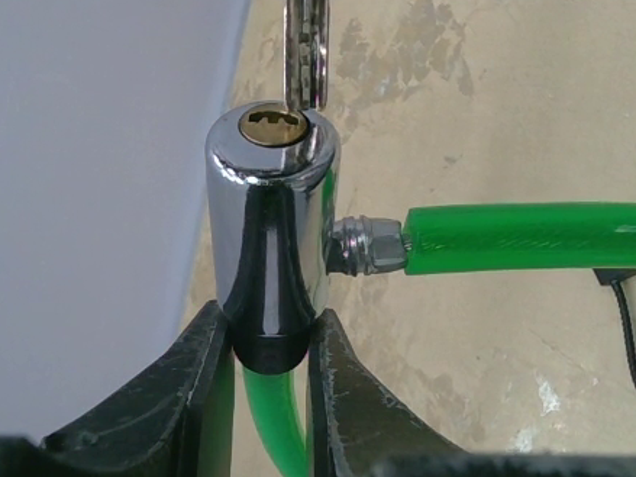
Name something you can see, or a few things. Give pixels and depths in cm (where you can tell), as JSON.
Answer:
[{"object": "keyhole", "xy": [268, 118], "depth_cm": 9.7}, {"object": "green cable", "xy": [625, 232]}, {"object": "worktop", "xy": [552, 355], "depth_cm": 42.6}]

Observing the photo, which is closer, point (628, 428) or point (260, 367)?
point (260, 367)

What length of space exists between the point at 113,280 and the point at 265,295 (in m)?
0.664

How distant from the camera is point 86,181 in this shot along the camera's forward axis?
683 mm

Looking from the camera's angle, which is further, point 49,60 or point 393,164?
point 49,60

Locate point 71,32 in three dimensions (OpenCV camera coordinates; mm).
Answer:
(-260, -217, 641)

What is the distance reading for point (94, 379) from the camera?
73.8 cm

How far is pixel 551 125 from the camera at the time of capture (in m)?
0.445

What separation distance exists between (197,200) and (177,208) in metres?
0.028

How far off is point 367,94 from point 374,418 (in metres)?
0.521

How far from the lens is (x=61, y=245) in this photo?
679mm

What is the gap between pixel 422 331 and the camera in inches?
19.80

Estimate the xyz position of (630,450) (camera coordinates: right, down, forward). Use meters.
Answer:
(0.191, 0.129, 0.385)

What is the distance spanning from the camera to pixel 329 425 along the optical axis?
0.259 feet

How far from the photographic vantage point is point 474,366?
18.39 inches

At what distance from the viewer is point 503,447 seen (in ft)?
1.456

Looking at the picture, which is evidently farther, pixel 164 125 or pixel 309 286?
pixel 164 125

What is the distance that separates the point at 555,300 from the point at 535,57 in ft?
0.589
